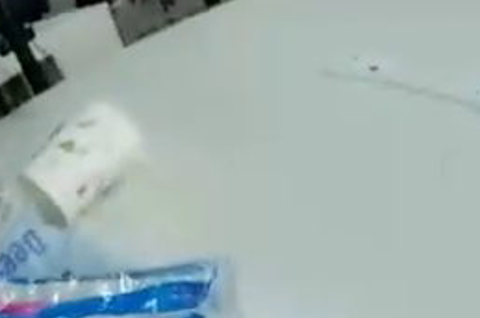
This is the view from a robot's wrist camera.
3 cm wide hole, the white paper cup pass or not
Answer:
nope
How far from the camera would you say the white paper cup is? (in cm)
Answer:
26.8
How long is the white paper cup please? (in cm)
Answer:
9.0
